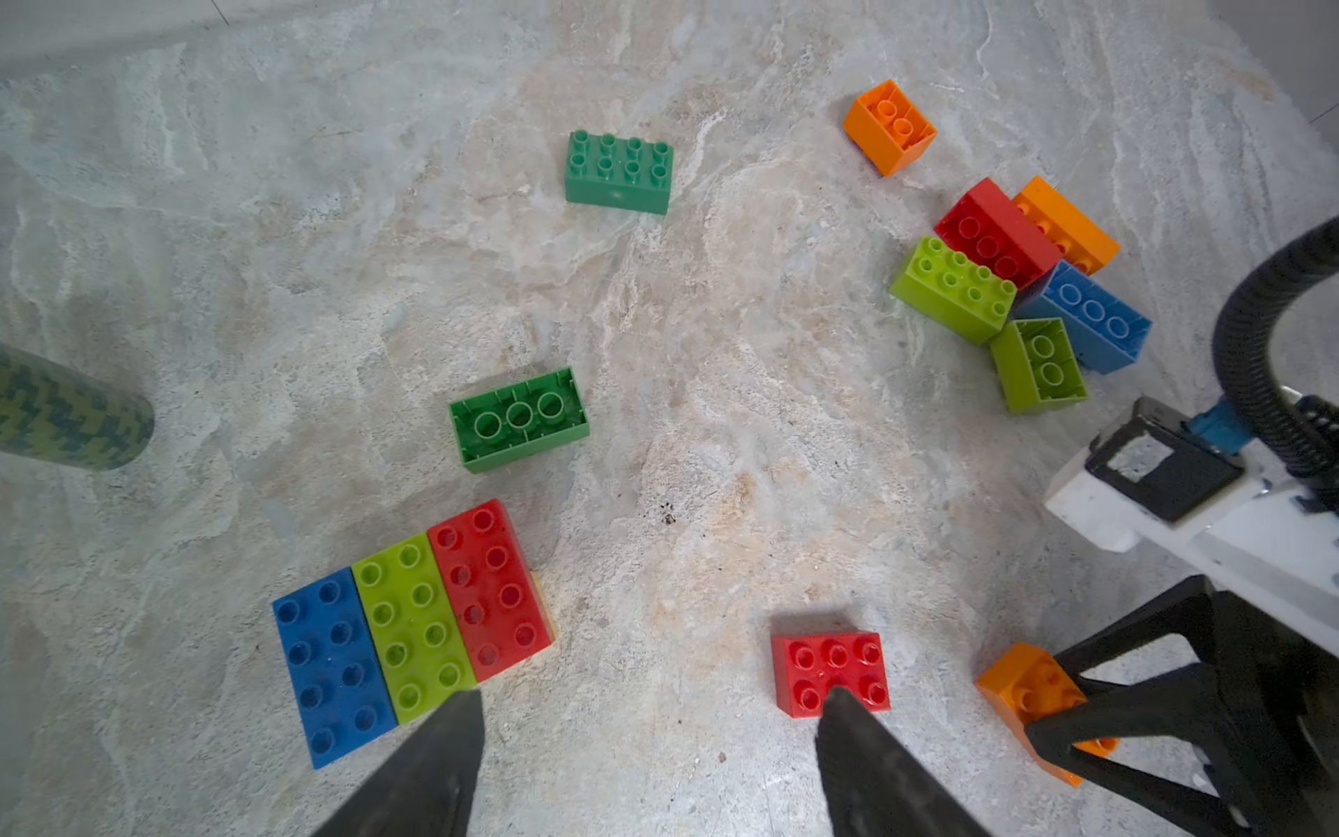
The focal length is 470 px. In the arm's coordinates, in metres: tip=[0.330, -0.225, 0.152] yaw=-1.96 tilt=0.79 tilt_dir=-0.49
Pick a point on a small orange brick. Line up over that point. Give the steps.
Small orange brick: pixel (1029, 690)
Where the gripper would land: (624, 642)
Offset right in the picture ≈ 0.189 m
Offset up in the picture ≈ -0.021 m
Picture right, in the arm's axes = (cos(yaw), sin(yaw)) = (cos(-1.96), sin(-1.96)) = (-0.379, -0.925)
Picture up, in the arm's axes = (-sin(yaw), cos(yaw)) = (0.925, -0.379)
Move = offset right × picture right + offset up × picture up = 0.189 × (-0.379, -0.925) + (-0.021) × (0.925, -0.379) = (-0.091, -0.167) m
New position = tip + move = (0.330, -0.225) + (-0.091, -0.167) = (0.239, -0.392) m
Length of the move = √((-0.091)² + (-0.167)²) = 0.190 m
Lined up before moving (within 0.02 m)? 0.190 ≥ 0.02, so no
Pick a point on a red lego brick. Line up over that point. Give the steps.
Red lego brick: pixel (499, 612)
Where the gripper would land: (624, 642)
Offset right in the picture ≈ -0.052 m
Offset up in the picture ≈ 0.014 m
Picture right, in the arm's axes = (cos(yaw), sin(yaw)) = (cos(-1.96), sin(-1.96)) = (-0.379, -0.925)
Picture up, in the arm's axes = (-sin(yaw), cos(yaw)) = (0.925, -0.379)
Move = offset right × picture right + offset up × picture up = -0.052 × (-0.379, -0.925) + 0.014 × (0.925, -0.379) = (0.033, 0.043) m
New position = tip + move = (0.330, -0.225) + (0.033, 0.043) = (0.363, -0.182) m
Length of the move = √(0.033² + 0.043²) = 0.054 m
Lined up before moving (within 0.02 m)? 0.054 ≥ 0.02, so no
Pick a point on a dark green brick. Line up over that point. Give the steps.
Dark green brick: pixel (513, 423)
Where the gripper would land: (624, 642)
Offset right in the picture ≈ -0.057 m
Offset up in the picture ≈ 0.098 m
Picture right, in the arm's axes = (cos(yaw), sin(yaw)) = (cos(-1.96), sin(-1.96)) = (-0.379, -0.925)
Picture up, in the arm's axes = (-sin(yaw), cos(yaw)) = (0.925, -0.379)
Move = offset right × picture right + offset up × picture up = -0.057 × (-0.379, -0.925) + 0.098 × (0.925, -0.379) = (0.112, 0.016) m
New position = tip + move = (0.330, -0.225) + (0.112, 0.016) = (0.442, -0.209) m
Length of the move = √(0.112² + 0.016²) = 0.113 m
Lined up before moving (within 0.02 m)? 0.113 ≥ 0.02, so no
